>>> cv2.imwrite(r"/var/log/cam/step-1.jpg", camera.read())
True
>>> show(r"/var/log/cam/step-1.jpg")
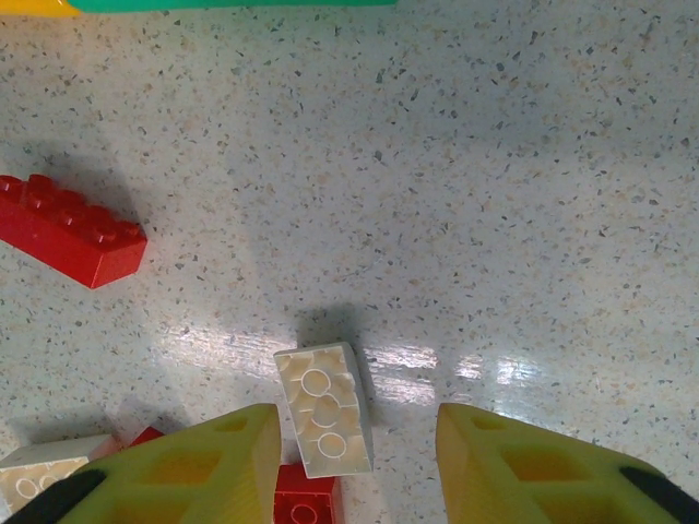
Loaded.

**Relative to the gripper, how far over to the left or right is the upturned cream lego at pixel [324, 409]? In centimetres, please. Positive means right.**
-1.4

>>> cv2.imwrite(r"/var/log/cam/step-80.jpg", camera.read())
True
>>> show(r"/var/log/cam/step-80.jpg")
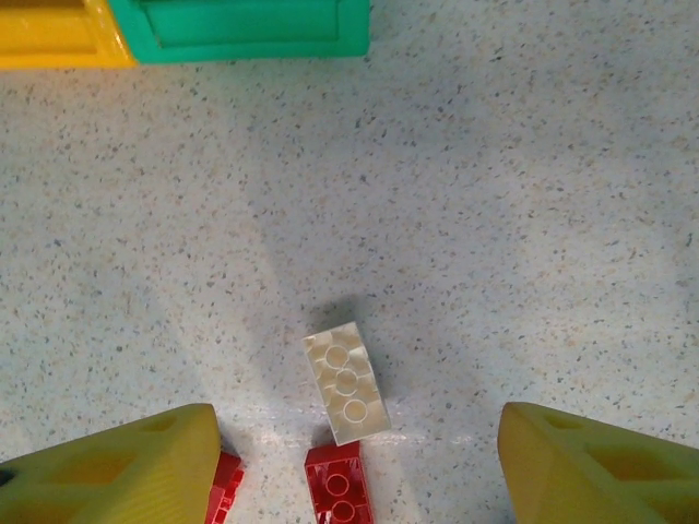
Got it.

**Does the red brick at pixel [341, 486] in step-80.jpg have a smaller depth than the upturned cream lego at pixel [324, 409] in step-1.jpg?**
no

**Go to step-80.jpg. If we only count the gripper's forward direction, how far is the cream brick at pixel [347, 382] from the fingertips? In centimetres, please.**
11.5

